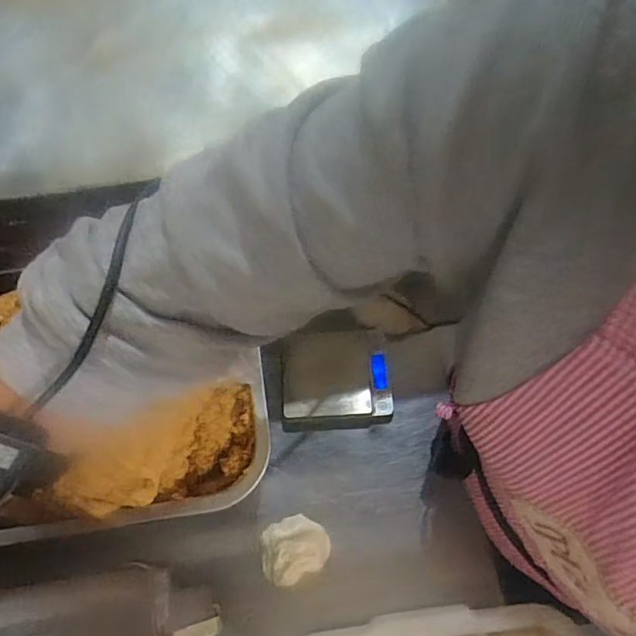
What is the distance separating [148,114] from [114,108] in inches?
1.38

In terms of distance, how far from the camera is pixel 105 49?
549mm

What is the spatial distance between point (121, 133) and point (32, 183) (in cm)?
9.7

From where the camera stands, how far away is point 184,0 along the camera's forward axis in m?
0.57

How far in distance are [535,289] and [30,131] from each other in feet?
1.66

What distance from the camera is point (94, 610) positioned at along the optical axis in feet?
0.85

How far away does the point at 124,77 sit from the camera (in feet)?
1.74

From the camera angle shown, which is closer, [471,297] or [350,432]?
[471,297]

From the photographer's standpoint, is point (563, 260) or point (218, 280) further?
point (218, 280)

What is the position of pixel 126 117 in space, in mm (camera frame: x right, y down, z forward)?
(-193, -201, 507)

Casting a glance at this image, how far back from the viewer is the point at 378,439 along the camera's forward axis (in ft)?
1.88

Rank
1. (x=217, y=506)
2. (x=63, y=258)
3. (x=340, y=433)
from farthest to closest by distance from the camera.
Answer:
(x=340, y=433) > (x=217, y=506) > (x=63, y=258)

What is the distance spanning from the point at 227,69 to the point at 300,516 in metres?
0.47

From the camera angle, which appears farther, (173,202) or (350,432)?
(350,432)

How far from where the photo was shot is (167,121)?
0.51 metres

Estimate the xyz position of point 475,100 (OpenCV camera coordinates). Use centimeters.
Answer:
(5.5, -7.5, 17.5)

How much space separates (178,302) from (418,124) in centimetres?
14.5

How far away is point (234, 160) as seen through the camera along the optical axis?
0.24m

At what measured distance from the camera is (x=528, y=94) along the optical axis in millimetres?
167

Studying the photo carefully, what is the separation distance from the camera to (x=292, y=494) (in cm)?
55.3

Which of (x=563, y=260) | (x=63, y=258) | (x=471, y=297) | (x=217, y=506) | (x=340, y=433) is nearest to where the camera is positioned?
(x=563, y=260)

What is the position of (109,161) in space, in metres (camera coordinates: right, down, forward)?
(-0.205, -0.154, 0.496)

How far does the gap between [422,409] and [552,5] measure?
0.47 meters
